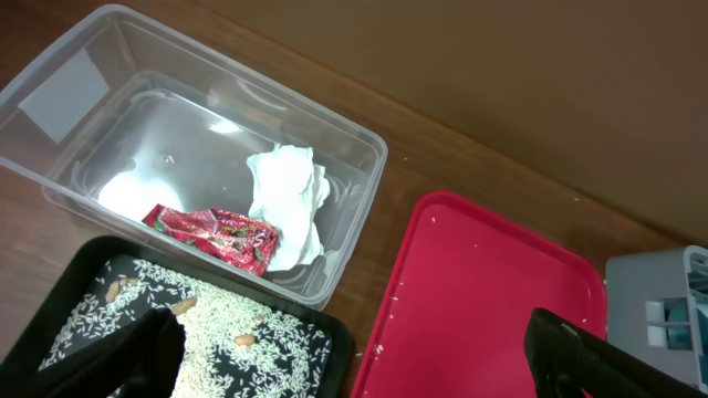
Q1. How far is point (188, 95) from me, looking through this camera, in mm? Roughly is fine.
A1. 440

Q2. What's the depth to point (77, 107), in mm? Roughly is fine.
A2. 371

Q3. Camera-to-point (49, 236) range, in mm? Roughly is fine.
A3. 357

Q4. Which of these is closer to the viewer: point (274, 271) or point (540, 318)?
A4. point (540, 318)

Q5. what is distance of point (20, 276) to the camera
Give it in mm. Roughly is fine.
A5. 339

Q6. Quick check: how far is point (77, 107) from point (188, 95), in mm? Roughly is fine.
A6. 114

Q7. Point (309, 248) is how far from the camera, in mm? Roughly is fine.
A7. 401

Q8. Roughly how far is point (20, 276) from point (540, 318) in the actual scene, in mm? Roughly is fine.
A8. 445

